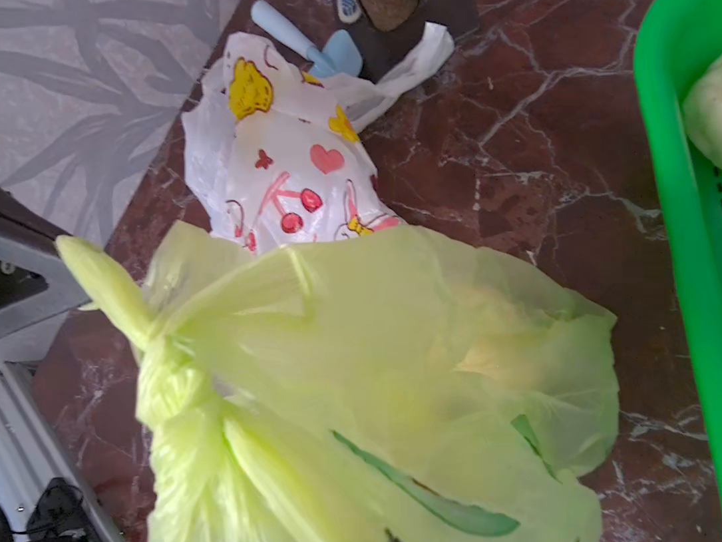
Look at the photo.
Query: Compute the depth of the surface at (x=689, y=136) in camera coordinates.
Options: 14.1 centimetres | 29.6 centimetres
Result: 29.6 centimetres
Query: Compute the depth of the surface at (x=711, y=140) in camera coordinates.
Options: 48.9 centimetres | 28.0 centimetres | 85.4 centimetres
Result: 28.0 centimetres
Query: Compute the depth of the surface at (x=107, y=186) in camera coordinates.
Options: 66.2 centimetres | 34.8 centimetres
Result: 66.2 centimetres
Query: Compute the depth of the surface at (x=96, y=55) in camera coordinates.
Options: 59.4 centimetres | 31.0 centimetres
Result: 59.4 centimetres
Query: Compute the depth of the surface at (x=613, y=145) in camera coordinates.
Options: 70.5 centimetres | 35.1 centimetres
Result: 35.1 centimetres
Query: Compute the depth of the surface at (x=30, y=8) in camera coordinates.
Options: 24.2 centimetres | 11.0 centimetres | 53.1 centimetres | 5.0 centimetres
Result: 53.1 centimetres
